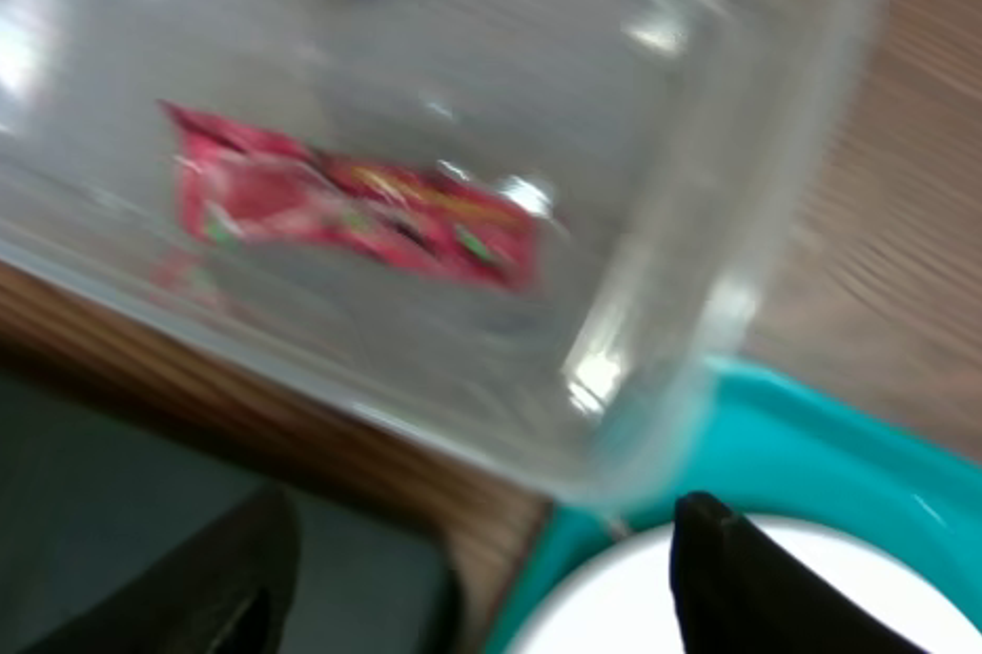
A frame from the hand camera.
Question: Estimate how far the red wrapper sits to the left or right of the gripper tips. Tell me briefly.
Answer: 8.0 centimeters left, more or less.

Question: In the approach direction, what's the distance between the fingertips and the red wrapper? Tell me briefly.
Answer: Around 16.7 centimeters to go.

